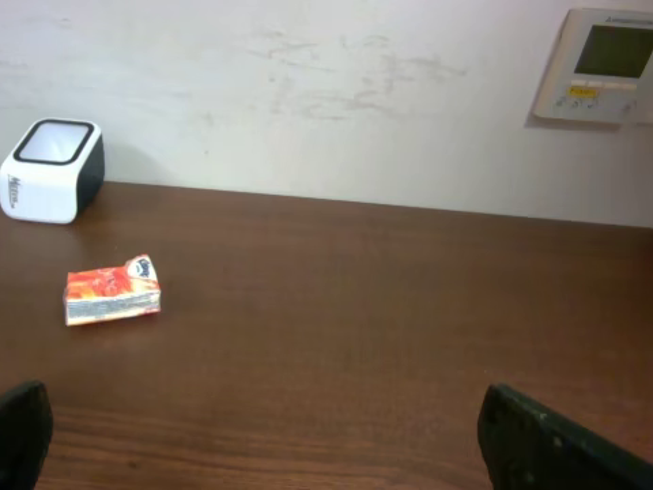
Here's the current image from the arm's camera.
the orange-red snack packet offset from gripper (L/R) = left by 0.124 metres
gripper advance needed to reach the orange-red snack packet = 0.233 metres
